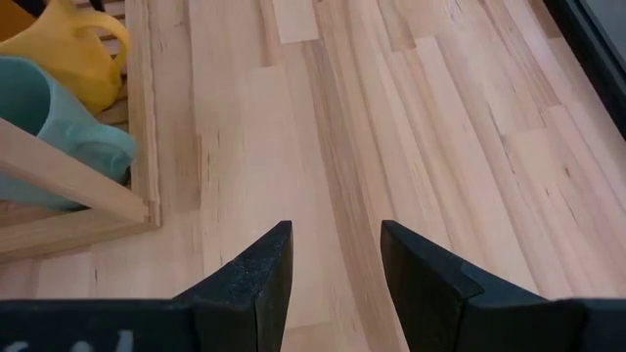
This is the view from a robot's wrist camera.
<question>Does the handle @ (x=92, y=19) lie left or right of the jaws? Answer in a sentence.</question>
<answer>The handle @ (x=92, y=19) lies to the gripper's left.</answer>
<question>Tell me which way, left or right, the TCP should go for the green mug. Answer in a sentence.</question>
<answer>Aligning the TCP with the green mug requires a shift to the left.</answer>
<question>In the approach direction, what's the distance between the fingertips and the handle @ (x=92, y=19) (centimeters)? Answer in a sentence.</question>
<answer>In the gripper's forward direction, the gap from the tips to the handle @ (x=92, y=19) measures 16cm.</answer>
<question>wrist camera vertical offset from the tool axis to the green mug
Answer in centimeters. Answer in a sentence.</question>
<answer>The gripper's vertical error to the green mug, expressed in its own frame, is 2cm up.</answer>
